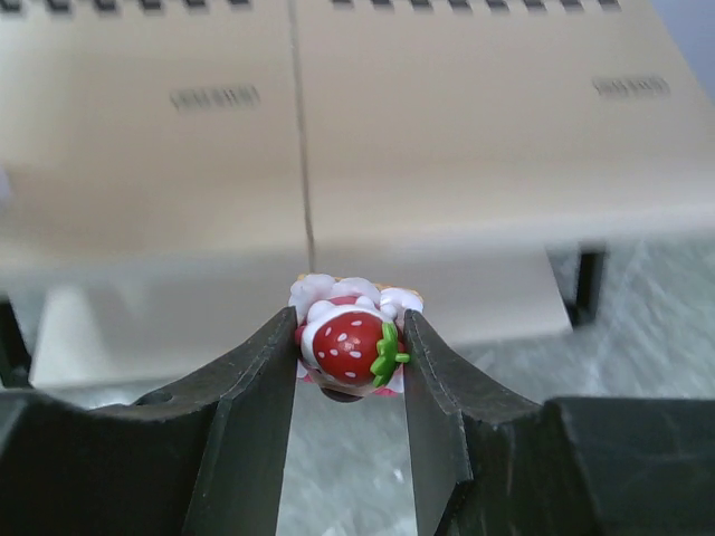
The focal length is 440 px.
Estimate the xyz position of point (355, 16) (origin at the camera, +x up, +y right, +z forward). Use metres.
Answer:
(0.144, -0.006, 0.251)

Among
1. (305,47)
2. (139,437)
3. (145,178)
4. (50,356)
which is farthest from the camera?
(50,356)

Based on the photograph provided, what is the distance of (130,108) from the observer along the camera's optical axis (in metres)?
0.210

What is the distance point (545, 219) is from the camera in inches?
7.88

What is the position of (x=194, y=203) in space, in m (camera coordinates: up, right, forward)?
(0.027, -0.074, 0.189)

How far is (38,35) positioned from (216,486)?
0.881ft

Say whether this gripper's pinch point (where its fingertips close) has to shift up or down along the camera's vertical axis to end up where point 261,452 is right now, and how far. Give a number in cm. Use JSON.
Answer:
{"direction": "down", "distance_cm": 2.1}

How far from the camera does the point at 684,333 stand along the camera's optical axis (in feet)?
1.429

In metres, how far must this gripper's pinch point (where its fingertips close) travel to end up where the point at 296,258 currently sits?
0.050

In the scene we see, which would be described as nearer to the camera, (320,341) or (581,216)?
(320,341)

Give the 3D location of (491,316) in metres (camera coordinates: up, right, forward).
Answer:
(-0.047, 0.115, 0.404)

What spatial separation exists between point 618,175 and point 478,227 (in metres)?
0.081

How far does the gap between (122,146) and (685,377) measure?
498 millimetres

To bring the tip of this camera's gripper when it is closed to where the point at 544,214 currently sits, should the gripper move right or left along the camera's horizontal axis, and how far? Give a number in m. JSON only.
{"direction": "right", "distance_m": 0.087}

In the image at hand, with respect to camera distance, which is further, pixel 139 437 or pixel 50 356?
pixel 50 356

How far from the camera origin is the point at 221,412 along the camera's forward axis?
6.8 cm

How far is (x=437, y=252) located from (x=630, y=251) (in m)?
0.373

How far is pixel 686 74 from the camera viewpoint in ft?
0.830

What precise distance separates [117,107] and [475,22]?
0.665 feet

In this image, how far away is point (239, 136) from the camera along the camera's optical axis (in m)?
0.206

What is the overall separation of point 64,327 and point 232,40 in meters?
0.280

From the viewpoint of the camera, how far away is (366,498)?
13.85 inches

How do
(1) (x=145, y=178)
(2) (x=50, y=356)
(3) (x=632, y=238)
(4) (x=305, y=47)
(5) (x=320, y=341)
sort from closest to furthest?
(5) (x=320, y=341) < (1) (x=145, y=178) < (3) (x=632, y=238) < (4) (x=305, y=47) < (2) (x=50, y=356)

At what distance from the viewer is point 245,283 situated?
0.392m

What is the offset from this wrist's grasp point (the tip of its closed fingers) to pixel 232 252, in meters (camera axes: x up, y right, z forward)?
(0.024, -0.050, 0.032)

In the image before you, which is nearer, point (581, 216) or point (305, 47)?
point (581, 216)

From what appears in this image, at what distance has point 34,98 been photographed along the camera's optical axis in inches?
8.22
